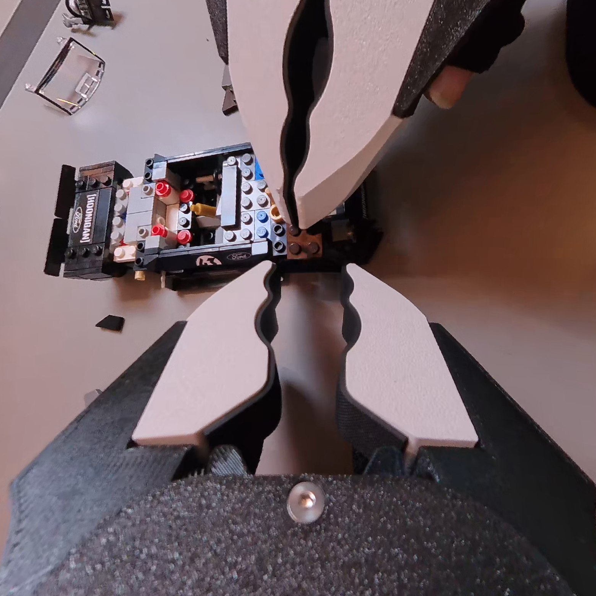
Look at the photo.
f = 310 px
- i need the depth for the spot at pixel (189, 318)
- About 3.8 inches.
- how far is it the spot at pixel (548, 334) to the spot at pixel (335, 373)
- About 3.7 inches.
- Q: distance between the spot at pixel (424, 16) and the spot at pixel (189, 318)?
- About 3.9 inches.
